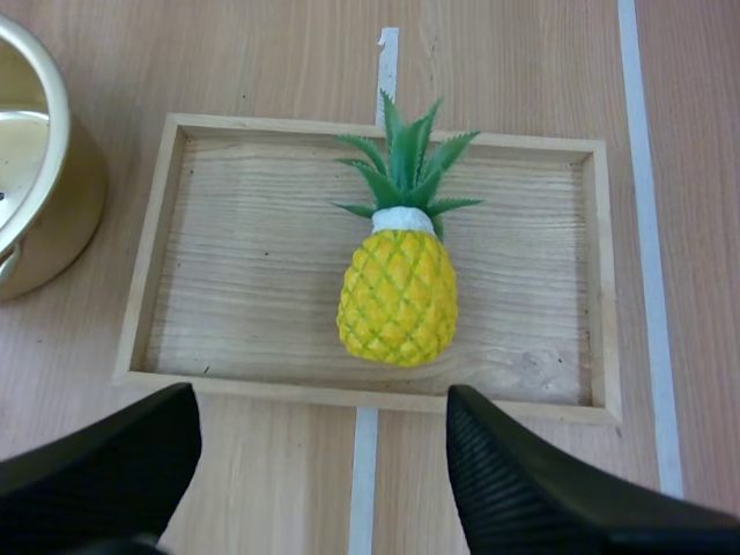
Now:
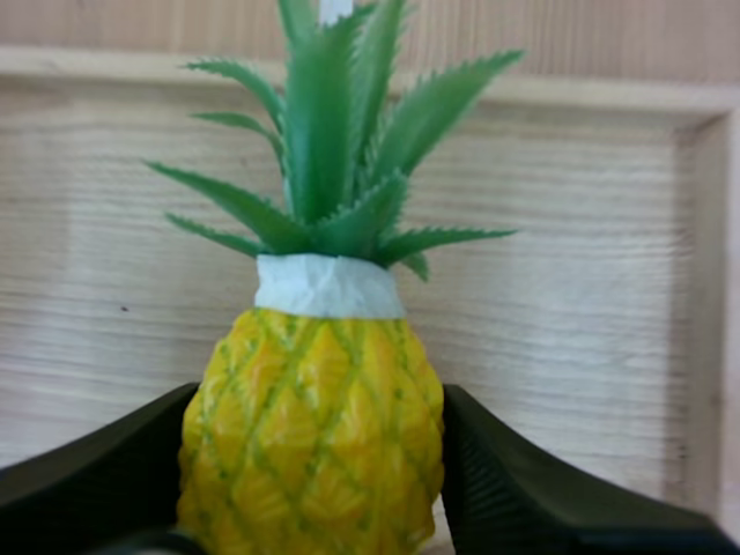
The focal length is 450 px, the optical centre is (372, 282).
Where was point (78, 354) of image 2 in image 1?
[238, 279]
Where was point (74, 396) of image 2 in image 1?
[235, 303]
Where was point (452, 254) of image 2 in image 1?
[453, 226]
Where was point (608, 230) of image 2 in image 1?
[538, 214]
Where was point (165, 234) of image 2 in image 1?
[292, 213]
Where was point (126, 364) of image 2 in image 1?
[266, 285]
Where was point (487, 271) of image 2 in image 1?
[472, 235]
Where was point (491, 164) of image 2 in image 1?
[473, 179]
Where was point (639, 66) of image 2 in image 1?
[552, 132]
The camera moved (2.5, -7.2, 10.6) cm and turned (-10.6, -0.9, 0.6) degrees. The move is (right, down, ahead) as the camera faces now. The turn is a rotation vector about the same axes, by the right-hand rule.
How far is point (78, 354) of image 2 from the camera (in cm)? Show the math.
Same point in image 1: (238, 279)
Lens distortion: small
Corrected for the turn = (238, 279) rotated by (10.6, 0.9, -0.6) degrees = (243, 196)
Parallax in x = 243 - 78 = 165 px
Pixels from centre = 243 - 372 = -129 px
Depth = (focal length × move right - pixels from centre × move ahead) / parallax = (450 × 2.5 - (-129) × 10.6) / 165 = (1125 - (-1367.4)) / 165 = 2492.4 / 165 = 15.1 cm
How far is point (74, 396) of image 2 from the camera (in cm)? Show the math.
Same point in image 1: (235, 303)
Lens distortion: small
Corrected for the turn = (235, 303) rotated by (10.6, 0.9, -0.6) degrees = (241, 221)
Parallax in y = 221 - 396 = -175 px
Pixels from centre = 221 - 282 = -61 px
Depth = (focal length × move down - pixels from centre × move ahead) / parallax = (450 × (-7.2) - (-61) × 10.6) / (-175) = (-3240 - (-646.6)) / (-175) = -2593.4 / (-175) = 14.8 cm
